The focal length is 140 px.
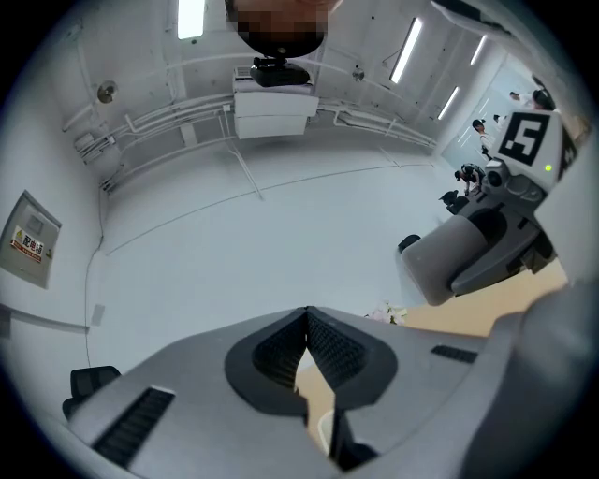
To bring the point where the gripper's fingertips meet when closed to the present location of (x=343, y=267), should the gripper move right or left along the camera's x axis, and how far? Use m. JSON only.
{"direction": "right", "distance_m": 0.297}

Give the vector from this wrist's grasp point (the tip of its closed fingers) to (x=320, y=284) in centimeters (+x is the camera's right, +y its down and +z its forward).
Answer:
(12.8, 24.1, 75.5)

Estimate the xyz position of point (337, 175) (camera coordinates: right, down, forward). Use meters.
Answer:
(0.424, -0.700, 1.459)

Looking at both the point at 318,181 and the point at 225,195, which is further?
the point at 318,181

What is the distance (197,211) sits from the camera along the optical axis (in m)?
0.979

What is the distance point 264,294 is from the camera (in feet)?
2.587

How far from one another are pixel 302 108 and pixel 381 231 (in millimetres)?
1539

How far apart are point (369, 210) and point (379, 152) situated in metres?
1.661

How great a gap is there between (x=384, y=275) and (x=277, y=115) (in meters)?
1.820

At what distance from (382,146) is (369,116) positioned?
1021mm

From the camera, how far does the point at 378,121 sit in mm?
1659

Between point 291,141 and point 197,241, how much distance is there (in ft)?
5.567

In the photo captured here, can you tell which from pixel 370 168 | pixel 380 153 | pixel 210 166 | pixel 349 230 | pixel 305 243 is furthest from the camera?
pixel 380 153

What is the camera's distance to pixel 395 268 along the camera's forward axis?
3.286 feet

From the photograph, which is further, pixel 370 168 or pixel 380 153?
pixel 380 153

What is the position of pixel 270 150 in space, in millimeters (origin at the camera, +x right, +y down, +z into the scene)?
(-338, -1069, 1527)

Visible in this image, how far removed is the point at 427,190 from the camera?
1817 millimetres

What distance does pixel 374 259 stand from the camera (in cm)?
101.5

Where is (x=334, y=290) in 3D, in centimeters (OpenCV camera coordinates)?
(22.7, 33.2, 85.8)

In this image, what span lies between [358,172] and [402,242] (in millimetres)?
1014

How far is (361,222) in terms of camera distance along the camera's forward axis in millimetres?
1175

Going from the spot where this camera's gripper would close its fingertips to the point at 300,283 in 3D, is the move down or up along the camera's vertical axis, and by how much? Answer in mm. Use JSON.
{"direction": "down", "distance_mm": 223}

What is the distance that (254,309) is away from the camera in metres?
0.737

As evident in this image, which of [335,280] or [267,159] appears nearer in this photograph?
[335,280]

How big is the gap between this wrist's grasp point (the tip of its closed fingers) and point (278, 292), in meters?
0.757

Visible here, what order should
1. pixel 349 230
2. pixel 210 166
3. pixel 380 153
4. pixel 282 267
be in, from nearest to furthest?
pixel 282 267, pixel 349 230, pixel 210 166, pixel 380 153

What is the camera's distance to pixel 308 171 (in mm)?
1410
